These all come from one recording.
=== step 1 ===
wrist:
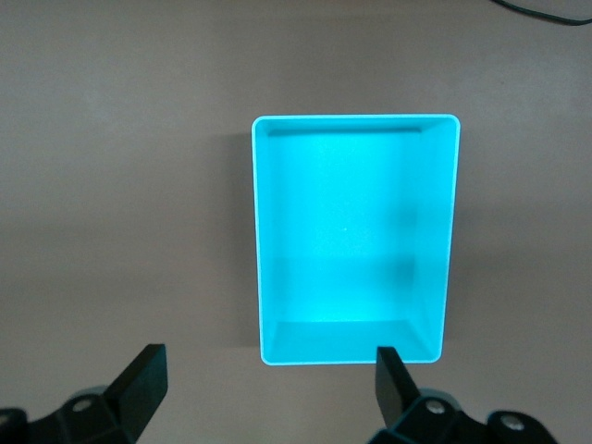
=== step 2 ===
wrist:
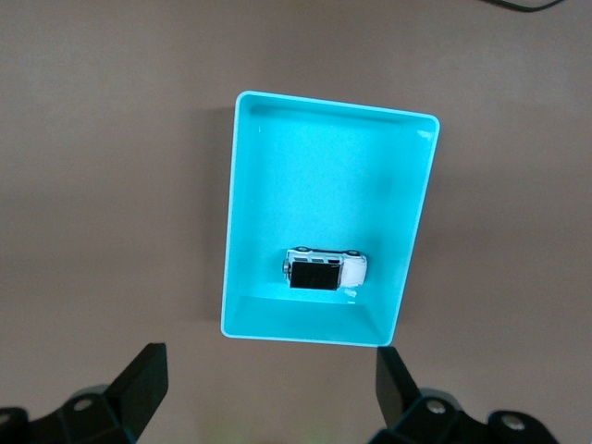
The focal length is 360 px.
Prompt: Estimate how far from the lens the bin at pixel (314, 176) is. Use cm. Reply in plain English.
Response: In this image, the depth of the bin at pixel (314, 176) is roughly 49.1 cm.

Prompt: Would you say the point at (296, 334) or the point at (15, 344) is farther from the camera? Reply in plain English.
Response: Between the point at (296, 334) and the point at (15, 344), the object deeper in the scene is the point at (15, 344).

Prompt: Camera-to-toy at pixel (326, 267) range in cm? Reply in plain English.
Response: The range from the camera to the toy at pixel (326, 267) is 50.0 cm.

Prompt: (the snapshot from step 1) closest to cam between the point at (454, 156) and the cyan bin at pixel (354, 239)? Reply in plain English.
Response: When the point at (454, 156) and the cyan bin at pixel (354, 239) are compared by distance to the camera, the closer is the point at (454, 156).

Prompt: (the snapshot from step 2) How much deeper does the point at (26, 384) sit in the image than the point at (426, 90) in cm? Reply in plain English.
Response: Depth-wise, the point at (26, 384) exceeds the point at (426, 90) by 8.6 cm.

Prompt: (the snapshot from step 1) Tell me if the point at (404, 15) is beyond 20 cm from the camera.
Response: yep

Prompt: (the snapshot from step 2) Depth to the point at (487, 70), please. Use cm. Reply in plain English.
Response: By my estimate, the point at (487, 70) is 46.5 cm from the camera.

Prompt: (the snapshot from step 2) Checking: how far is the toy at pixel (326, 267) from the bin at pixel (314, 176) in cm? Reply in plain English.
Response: From the toy at pixel (326, 267) to the bin at pixel (314, 176) it is 12.8 cm.

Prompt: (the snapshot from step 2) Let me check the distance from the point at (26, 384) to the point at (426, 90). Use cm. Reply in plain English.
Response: The Euclidean distance from the point at (26, 384) to the point at (426, 90) measures 73.8 cm.

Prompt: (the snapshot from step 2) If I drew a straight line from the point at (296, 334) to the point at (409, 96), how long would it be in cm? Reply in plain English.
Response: The segment joining the point at (296, 334) and the point at (409, 96) has a length of 34.6 cm.

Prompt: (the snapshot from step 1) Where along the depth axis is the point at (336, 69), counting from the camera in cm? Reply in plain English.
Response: Looking through the camera, the point at (336, 69) is about 46.2 cm away.

